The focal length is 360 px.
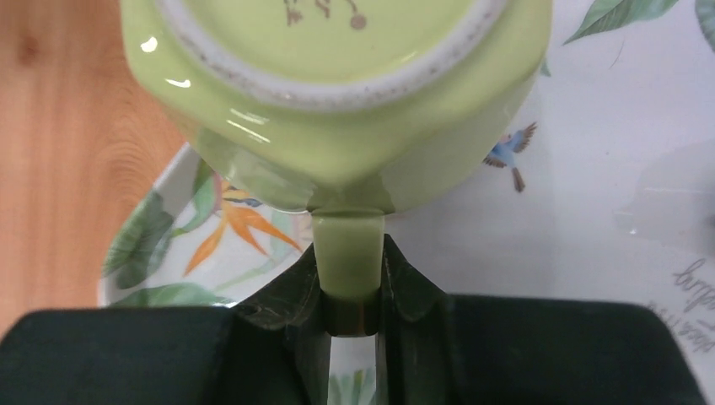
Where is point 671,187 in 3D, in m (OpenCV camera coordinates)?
(0.137, -0.005, 0.154)

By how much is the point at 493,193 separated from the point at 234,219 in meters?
0.119

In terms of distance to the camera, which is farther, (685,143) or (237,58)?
(685,143)

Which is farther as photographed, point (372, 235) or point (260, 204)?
point (260, 204)

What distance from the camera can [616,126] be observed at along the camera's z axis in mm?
157

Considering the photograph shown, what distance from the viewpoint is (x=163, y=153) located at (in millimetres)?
177

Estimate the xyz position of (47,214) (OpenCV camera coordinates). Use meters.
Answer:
(-0.154, 0.007, 0.180)

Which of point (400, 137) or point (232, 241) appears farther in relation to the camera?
point (232, 241)

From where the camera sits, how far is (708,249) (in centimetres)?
15.3

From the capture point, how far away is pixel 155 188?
0.156 m

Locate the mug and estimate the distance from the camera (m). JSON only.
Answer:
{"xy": [337, 84], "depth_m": 0.057}

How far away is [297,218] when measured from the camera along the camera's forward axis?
0.166m

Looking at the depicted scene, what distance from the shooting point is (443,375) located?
0.149 feet

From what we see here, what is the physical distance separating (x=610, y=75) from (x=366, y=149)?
0.154 meters

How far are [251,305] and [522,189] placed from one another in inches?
5.10

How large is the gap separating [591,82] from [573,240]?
7.0 centimetres

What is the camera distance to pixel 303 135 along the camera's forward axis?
0.204 feet

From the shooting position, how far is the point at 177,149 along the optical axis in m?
0.177
